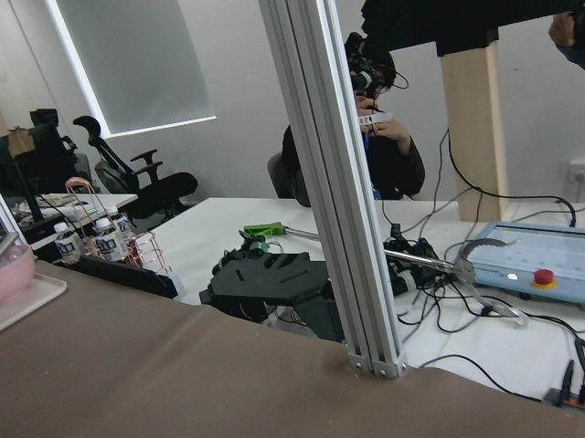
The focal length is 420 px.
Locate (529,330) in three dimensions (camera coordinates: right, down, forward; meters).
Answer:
(0.366, 0.176, 0.654)

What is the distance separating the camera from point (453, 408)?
1.478 feet

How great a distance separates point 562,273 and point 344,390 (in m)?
0.449

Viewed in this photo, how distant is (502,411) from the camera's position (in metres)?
0.432

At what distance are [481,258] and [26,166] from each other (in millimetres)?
2024

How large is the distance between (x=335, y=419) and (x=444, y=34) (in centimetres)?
75.4

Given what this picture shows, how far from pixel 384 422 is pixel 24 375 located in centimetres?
63.0

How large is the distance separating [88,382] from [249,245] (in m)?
0.446

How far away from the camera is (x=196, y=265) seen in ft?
3.928

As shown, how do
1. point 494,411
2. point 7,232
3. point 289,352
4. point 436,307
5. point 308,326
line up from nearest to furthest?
1. point 494,411
2. point 289,352
3. point 308,326
4. point 436,307
5. point 7,232

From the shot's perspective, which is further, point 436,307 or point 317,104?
point 436,307

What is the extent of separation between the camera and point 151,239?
117.7 cm

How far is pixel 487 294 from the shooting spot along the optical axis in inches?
29.67

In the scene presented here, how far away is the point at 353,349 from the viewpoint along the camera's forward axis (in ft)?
1.727

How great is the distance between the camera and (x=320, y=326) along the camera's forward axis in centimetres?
68.9

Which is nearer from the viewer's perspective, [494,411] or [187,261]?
[494,411]

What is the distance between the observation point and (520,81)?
1.974 metres

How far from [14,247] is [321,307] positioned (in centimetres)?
92.3

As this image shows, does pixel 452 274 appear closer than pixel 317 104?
No

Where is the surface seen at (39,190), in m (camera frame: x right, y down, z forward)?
(-1.215, -0.131, 2.020)

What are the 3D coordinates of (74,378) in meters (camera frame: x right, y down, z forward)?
(-0.356, 0.262, 0.686)

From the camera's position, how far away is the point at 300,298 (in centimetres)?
69.7

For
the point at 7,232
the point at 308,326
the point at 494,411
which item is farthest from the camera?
the point at 7,232
